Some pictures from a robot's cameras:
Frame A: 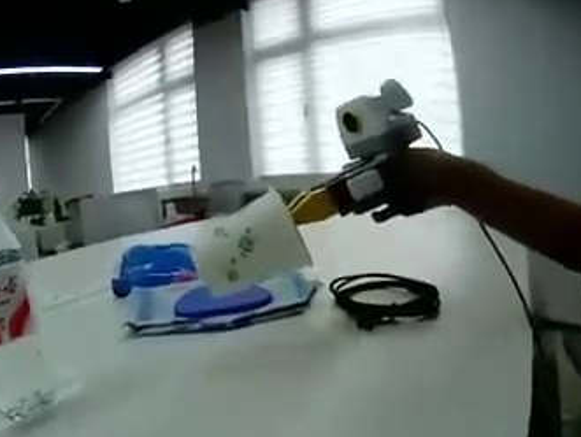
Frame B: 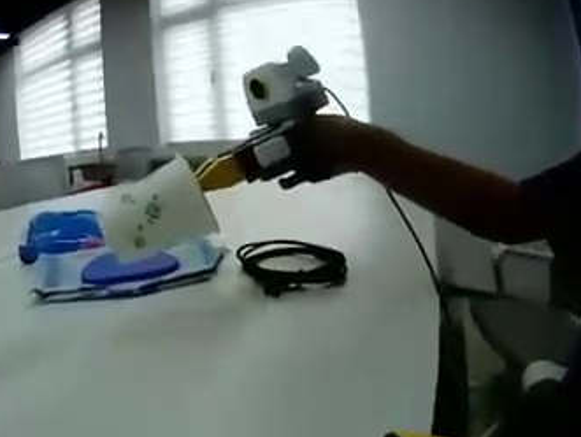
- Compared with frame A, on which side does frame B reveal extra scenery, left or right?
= right
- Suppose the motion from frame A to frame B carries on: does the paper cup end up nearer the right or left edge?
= left
